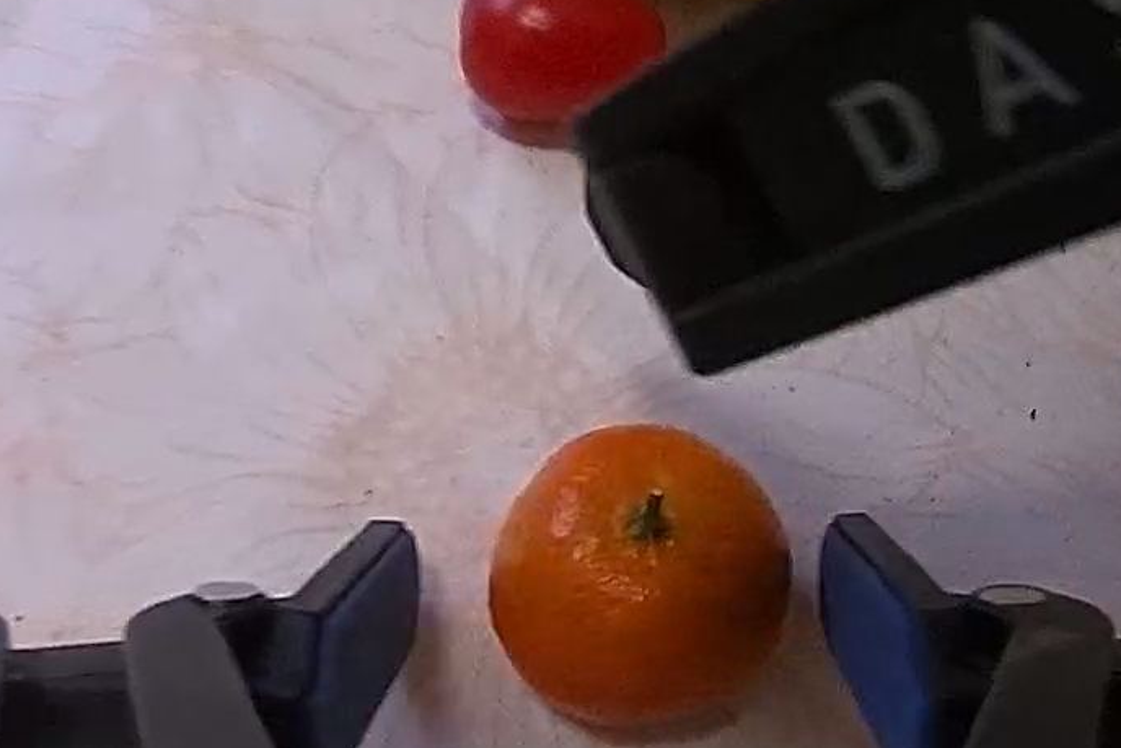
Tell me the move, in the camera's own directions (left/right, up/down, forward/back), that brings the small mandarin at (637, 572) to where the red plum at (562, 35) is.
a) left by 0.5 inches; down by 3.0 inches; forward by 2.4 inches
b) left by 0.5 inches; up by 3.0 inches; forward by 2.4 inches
b

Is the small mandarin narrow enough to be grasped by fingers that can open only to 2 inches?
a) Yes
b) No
a

